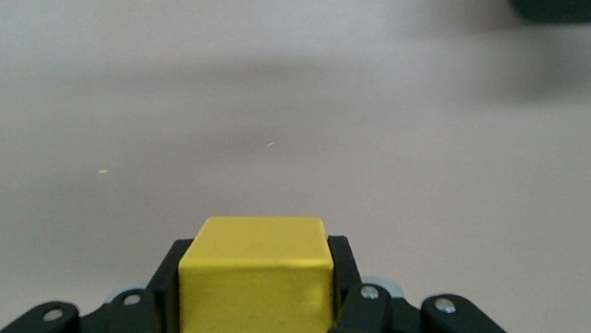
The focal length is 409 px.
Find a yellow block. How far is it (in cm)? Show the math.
Position in the image: (253, 261)
Edge pixels: (179, 288), (332, 288)
Span in the image = 332 - 179 = 153 px
Real span ~ 4.9 cm
Depth = focal length * real span / span in the image = 409 * 4.9 / 153 = 13.1 cm
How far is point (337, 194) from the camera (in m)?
0.584
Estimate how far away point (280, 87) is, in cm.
55.7
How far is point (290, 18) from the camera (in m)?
0.540
